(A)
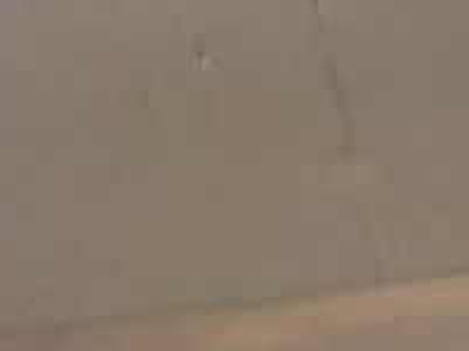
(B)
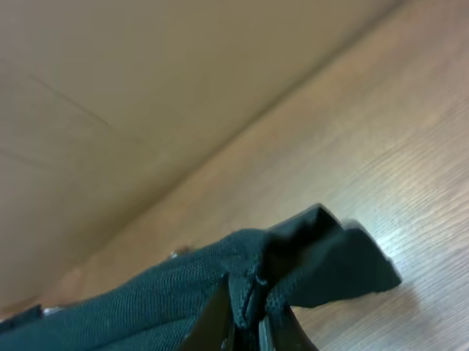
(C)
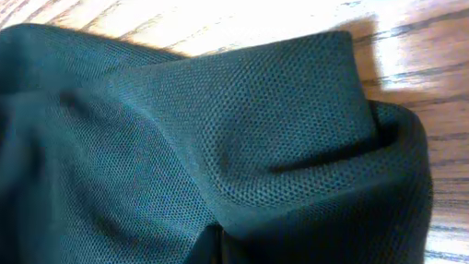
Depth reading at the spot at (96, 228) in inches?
4.3 in
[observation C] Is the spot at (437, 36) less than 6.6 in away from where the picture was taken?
Yes
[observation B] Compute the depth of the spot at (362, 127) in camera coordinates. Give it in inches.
23.8 in
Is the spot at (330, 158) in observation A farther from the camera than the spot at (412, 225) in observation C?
Yes
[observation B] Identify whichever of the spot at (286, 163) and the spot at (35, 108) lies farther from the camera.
The spot at (286, 163)
